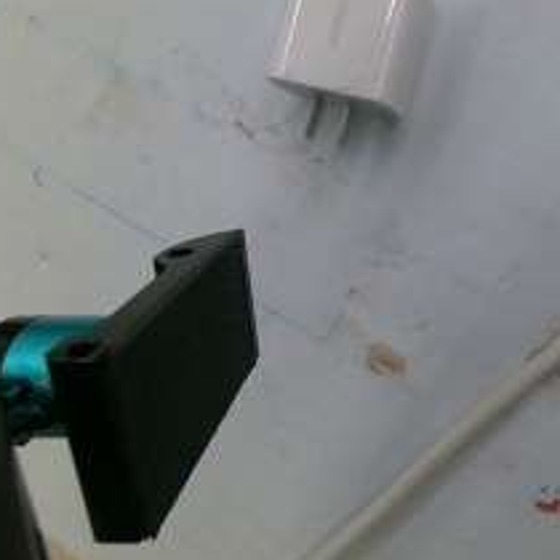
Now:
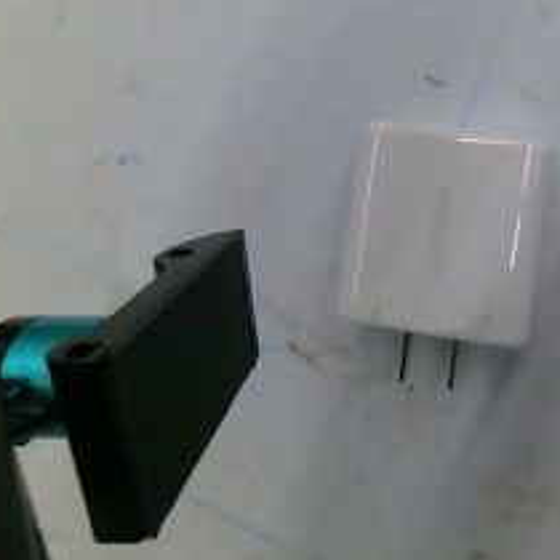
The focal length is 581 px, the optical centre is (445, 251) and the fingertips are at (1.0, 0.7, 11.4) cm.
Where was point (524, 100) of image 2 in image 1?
out of view
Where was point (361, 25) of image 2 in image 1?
out of view
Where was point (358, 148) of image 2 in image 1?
out of view
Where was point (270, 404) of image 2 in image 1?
[217, 165]
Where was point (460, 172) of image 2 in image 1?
out of view
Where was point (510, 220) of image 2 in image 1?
[385, 9]
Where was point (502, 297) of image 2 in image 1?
[374, 63]
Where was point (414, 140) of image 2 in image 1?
out of view
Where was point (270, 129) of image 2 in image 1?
out of view
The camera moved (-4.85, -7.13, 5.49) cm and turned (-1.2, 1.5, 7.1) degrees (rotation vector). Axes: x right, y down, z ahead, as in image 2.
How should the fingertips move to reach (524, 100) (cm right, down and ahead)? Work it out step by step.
Same point in image 1: out of view, so can't triangulate
Depth by eye ≈ 15.8 cm
Right of the camera = (x - centre x) · depth / focal length = (524 - 445) · 15.8 / 581 = 2.1 cm
Down from the camera = (y - centre y) · depth / focal length = (100 - 251) · 15.8 / 581 = -4.1 cm
From the fingertips = (right, down, depth) - fingertips = (2.1, -4.1, 15.8) - (1.0, 0.7, 11.4) = (1.1, -4.8, 4.4) cm
Would the fingertips close on that exact spot? no
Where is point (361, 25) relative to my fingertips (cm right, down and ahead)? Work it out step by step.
Same point in image 1: out of view, so can't triangulate
Depth by eye ≈ 16.2 cm
Right of the camera = (x - centre x) · depth / focal length = (361 - 445) · 16.2 / 581 = -2.3 cm
Down from the camera = (y - centre y) · depth / focal length = (25 - 251) · 16.2 / 581 = -6.3 cm
From the fingertips = (right, down, depth) - fingertips = (-2.3, -6.3, 16.2) - (1.0, 0.7, 11.4) = (-3.3, -7.0, 4.8) cm
Would the fingertips close on that exact spot? no
